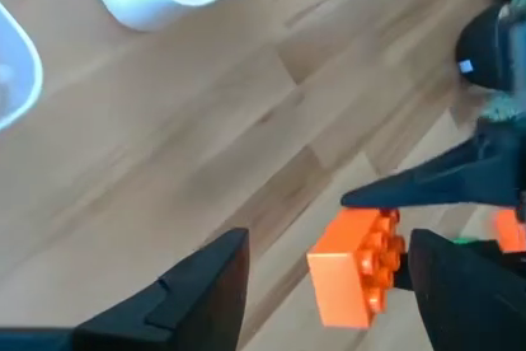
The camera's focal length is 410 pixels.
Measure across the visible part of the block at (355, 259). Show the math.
Real size ≈ 5.7 cm
Opposite edges: (355, 209), (355, 327)
Size in pixels = 327 − 209 = 118 px
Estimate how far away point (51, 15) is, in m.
0.24
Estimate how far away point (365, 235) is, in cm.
18.4
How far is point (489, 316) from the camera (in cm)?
7.3
